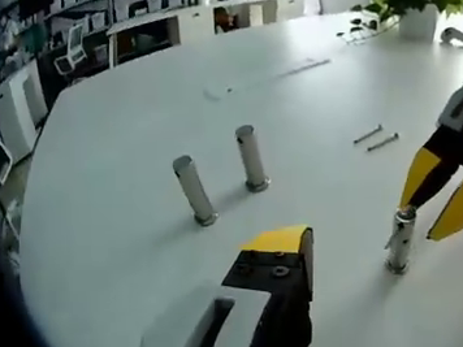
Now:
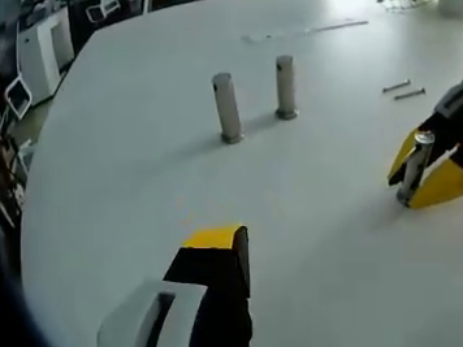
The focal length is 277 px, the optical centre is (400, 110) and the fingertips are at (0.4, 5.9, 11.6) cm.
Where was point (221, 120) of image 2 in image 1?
[190, 202]
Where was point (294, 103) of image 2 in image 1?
[263, 172]
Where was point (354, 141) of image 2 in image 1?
[332, 207]
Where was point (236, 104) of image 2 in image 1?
[202, 186]
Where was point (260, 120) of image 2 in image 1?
[233, 193]
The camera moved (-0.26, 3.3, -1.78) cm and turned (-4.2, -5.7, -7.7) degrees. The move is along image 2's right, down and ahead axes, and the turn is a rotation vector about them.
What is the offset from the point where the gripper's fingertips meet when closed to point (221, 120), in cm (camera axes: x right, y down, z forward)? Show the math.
Same point in image 1: (190, 202)
Lens distortion: too large to triangulate
Depth ≈ 21.5 cm
Right of the camera ≈ -16.3 cm
Down from the camera ≈ 0.9 cm
From the fingertips = (right, down, depth) − fingertips = (-16.3, 0.9, 21.5) − (0.4, 5.9, 11.6) = (-16.7, -5.0, 9.9) cm
Between the fingers? no
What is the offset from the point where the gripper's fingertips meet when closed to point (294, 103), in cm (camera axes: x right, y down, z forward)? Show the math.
Same point in image 1: (263, 172)
Lens distortion: too large to triangulate
Depth ≈ 27.7 cm
Right of the camera ≈ -11.1 cm
Down from the camera ≈ -0.7 cm
From the fingertips = (right, down, depth) − fingertips = (-11.1, -0.7, 27.7) − (0.4, 5.9, 11.6) = (-11.5, -6.6, 16.1) cm
Between the fingers? no
